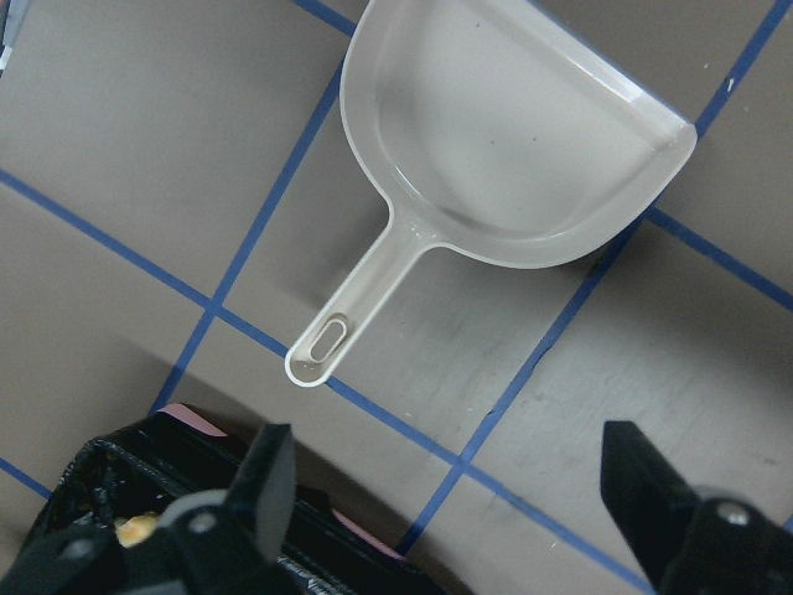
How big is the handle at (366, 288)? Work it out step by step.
True span ≈ 13.2 cm
Edge pixels: (295, 382), (414, 226)
Span in pixels = √((414 - 295)² + (382 - 226)²) = 196 px
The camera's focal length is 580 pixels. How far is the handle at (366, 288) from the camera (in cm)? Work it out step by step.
Distance from the camera = focal length · true span / span in pixels = 580 · 13.2 / 196 = 39.1 cm
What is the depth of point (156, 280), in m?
0.467
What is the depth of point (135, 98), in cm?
44.3
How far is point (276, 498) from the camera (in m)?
0.125
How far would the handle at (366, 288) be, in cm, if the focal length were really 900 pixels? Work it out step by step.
Distance from the camera = focal length · true span / span in pixels = 900 · 13.2 / 196 = 60.6 cm
